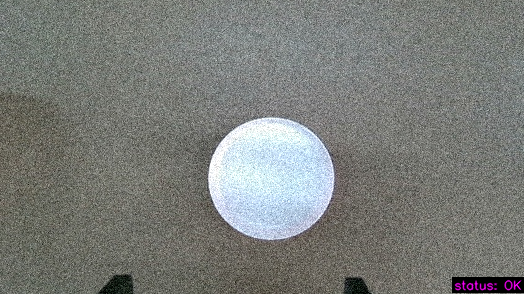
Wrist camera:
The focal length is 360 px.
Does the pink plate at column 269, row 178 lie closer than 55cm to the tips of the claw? Yep
